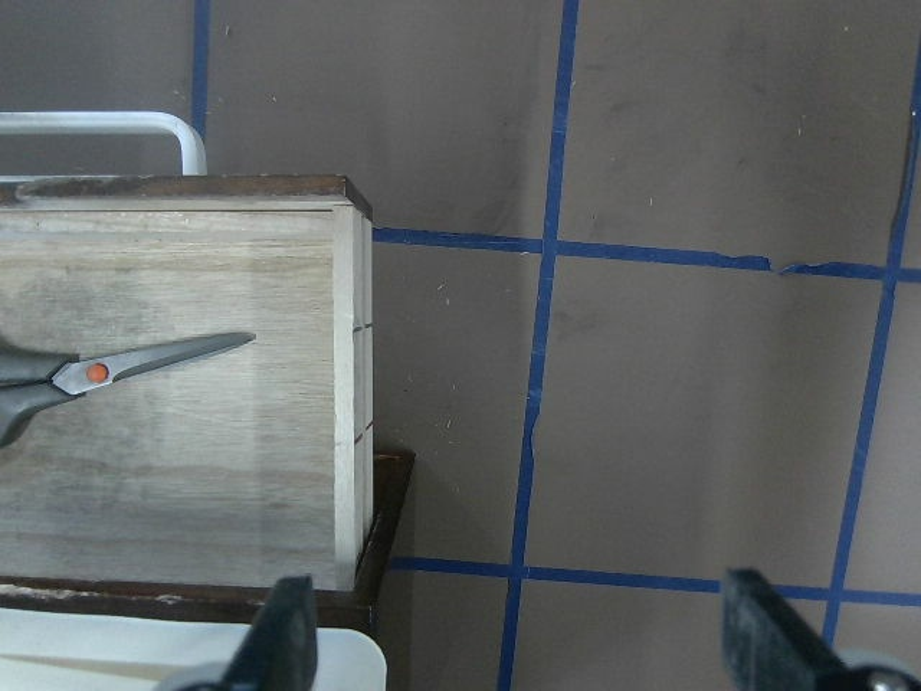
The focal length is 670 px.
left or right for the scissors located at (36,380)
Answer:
Left.
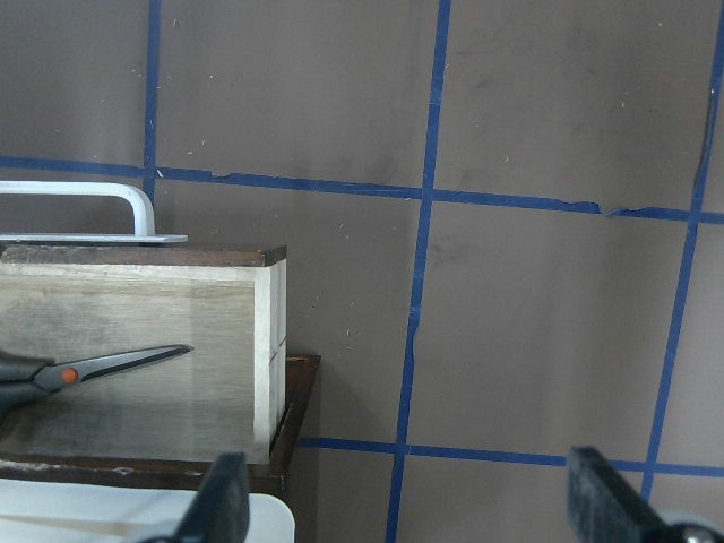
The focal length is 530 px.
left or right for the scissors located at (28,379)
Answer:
Left.
